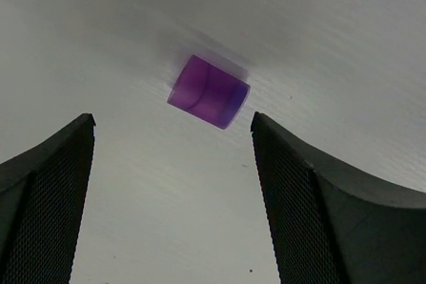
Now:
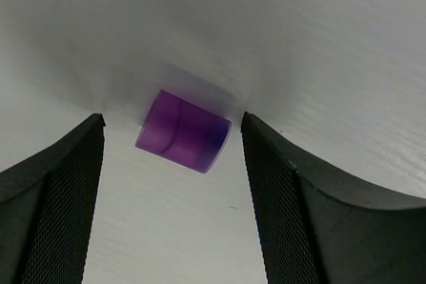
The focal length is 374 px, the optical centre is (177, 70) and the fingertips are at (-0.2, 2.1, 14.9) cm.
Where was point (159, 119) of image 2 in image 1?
[189, 80]
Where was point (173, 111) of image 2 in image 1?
[202, 74]
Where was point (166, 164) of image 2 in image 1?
[192, 118]
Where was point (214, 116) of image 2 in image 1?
[236, 80]
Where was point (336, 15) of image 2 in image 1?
out of view
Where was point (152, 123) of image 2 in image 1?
[183, 83]
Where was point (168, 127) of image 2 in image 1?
[196, 87]
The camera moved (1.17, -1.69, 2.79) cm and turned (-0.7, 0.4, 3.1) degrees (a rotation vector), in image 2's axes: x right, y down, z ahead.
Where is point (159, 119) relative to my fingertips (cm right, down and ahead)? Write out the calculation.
Same point in image 1: (189, 80)
Lens distortion: small
Without the rotation = (189, 80) rotated by (0.7, -0.4, -3.1) degrees = (187, 75)
Shift in y = 75 - 119 = -44 px
Pixels from centre = 75 - 70 = 5 px
Depth = (focal length * move down - pixels from centre * move ahead) / shift = (374 * (-1.69) - 5 * 2.79) / (-44) = (-632.06 - 13.95) / (-44) = -646.01 / (-44) = 14.7 cm
Right of the camera = (x - centre x) * depth / focal length = (159 - 177) * 14.7 / 374 = -0.7 cm
Down from the camera = (y - centre y) * depth / focal length = (119 - 70) * 14.7 / 374 = 1.9 cm
From the fingertips = (right, down, depth) - fingertips = (-0.7, 1.9, 14.7) - (-0.2, 2.1, 14.9) = (-0.5, -0.2, -0.2) cm
If I closed now, would that point be between the fingertips? yes
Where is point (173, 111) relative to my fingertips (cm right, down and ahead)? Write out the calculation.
Same point in image 1: (202, 74)
Lens distortion: small
Without the rotation = (202, 74) rotated by (0.7, -0.4, -3.1) degrees = (199, 68)
Shift in y = 68 - 111 = -43 px
Pixels from centre = 68 - 70 = -2 px
Depth = (focal length * move down - pixels from centre * move ahead) / shift = (374 * (-1.69) - (-2) * 2.79) / (-43) = (-632.06 - (-5.58)) / (-43) = -626.48 / (-43) = 14.6 cm
Right of the camera = (x - centre x) * depth / focal length = (173 - 177) * 14.6 / 374 = -0.2 cm
Down from the camera = (y - centre y) * depth / focal length = (111 - 70) * 14.6 / 374 = 1.6 cm
From the fingertips = (right, down, depth) - fingertips = (-0.2, 1.6, 14.6) - (-0.2, 2.1, 14.9) = (0.0, -0.5, -0.3) cm
If I closed now, would that point be between the fingertips? yes
